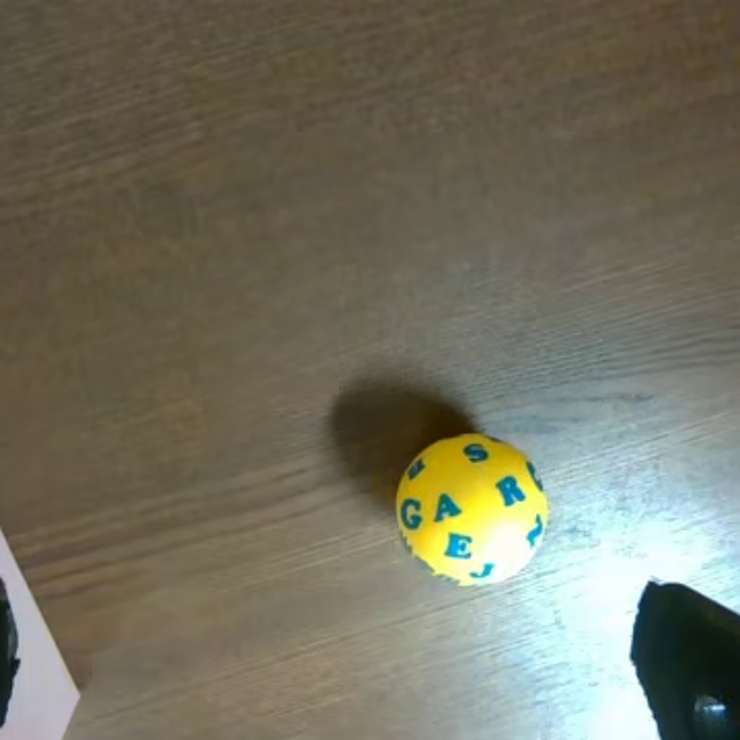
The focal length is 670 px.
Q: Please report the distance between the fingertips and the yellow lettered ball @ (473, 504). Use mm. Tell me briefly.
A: roughly 181 millimetres
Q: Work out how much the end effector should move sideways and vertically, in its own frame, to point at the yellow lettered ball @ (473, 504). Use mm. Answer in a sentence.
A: The gripper should go 55 millimetres right and 89 millimetres down.
